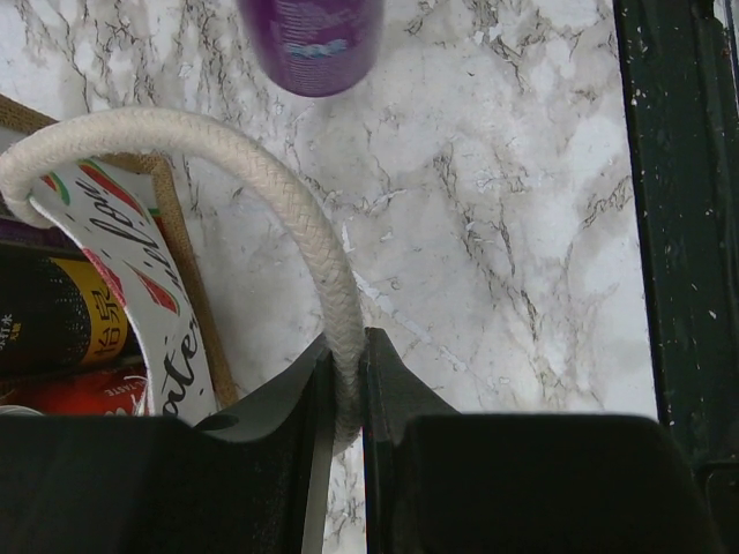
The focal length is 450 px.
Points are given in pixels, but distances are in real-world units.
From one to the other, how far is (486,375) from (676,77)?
214mm

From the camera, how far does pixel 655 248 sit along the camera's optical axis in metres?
0.267

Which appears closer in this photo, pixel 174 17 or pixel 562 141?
pixel 562 141

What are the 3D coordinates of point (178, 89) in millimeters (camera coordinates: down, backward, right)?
(-127, -295, -128)

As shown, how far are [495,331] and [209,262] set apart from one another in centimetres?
18.3

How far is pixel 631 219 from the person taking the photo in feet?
0.879

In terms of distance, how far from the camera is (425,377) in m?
0.272

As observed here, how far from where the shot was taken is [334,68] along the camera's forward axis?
20.7cm

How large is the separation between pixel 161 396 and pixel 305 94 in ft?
0.515

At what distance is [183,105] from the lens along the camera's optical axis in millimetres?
294

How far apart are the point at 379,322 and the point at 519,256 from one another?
3.66 inches

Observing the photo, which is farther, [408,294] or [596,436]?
[408,294]

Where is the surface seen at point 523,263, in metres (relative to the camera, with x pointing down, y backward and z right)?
(-0.012, -0.271, 0.090)

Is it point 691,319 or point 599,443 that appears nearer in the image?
point 599,443

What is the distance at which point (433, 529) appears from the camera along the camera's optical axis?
0.030 metres

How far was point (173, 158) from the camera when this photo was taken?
11.51 inches

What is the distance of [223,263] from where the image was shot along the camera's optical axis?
0.936ft
